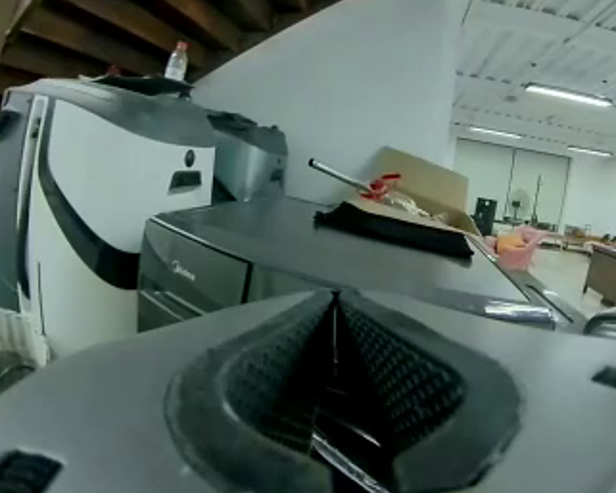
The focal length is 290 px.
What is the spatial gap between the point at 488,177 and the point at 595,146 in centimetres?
207.1

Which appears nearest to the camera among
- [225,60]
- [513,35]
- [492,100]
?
[225,60]

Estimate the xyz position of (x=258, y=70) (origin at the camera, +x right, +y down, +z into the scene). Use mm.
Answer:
(-355, -1137, 1650)

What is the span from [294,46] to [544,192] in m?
4.874

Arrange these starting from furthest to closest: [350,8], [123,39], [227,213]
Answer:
[350,8], [123,39], [227,213]

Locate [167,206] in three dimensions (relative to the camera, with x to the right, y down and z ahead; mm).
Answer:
(-389, -95, 771)

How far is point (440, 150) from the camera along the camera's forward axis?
1.630m

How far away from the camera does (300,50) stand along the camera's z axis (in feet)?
5.078

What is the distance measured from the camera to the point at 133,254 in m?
0.707

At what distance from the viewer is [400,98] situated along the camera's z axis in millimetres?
1543

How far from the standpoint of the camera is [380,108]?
158.3cm

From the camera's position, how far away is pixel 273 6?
1.414m

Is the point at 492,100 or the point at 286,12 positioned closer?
the point at 286,12

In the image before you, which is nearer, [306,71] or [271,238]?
[271,238]

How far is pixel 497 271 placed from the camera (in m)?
0.478

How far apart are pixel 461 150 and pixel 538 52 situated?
7.125 feet

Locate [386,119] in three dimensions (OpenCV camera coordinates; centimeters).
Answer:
(48.5, -75.6, 160.2)

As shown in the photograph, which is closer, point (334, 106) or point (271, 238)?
point (271, 238)

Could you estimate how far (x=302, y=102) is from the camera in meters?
1.660

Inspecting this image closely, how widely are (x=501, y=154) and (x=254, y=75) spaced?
4.318 m

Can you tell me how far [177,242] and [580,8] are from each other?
9.792 ft

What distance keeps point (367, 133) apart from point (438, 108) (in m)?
0.484

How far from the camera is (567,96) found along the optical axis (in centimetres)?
256.6
